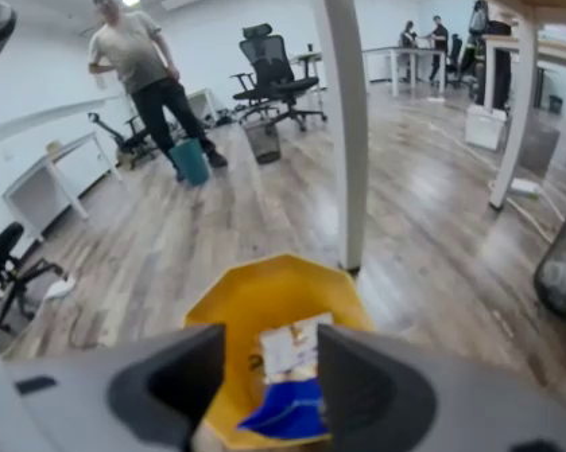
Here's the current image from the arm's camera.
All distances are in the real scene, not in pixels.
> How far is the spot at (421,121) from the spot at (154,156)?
approximately 3.54 m
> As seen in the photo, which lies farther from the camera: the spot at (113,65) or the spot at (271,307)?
the spot at (113,65)
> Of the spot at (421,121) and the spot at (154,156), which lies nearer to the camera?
the spot at (421,121)
